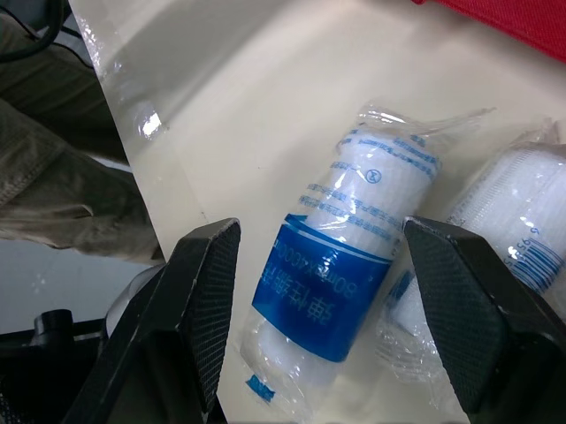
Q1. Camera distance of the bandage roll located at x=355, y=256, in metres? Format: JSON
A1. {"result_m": 0.104}

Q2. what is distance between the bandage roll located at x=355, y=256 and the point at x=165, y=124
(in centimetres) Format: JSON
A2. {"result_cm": 14.4}

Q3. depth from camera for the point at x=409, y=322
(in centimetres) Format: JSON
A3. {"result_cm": 10.2}

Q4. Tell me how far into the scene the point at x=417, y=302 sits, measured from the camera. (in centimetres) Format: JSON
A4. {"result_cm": 10.2}

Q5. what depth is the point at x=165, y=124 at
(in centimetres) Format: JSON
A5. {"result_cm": 19.7}

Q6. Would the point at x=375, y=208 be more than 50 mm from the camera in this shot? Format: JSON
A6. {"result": true}

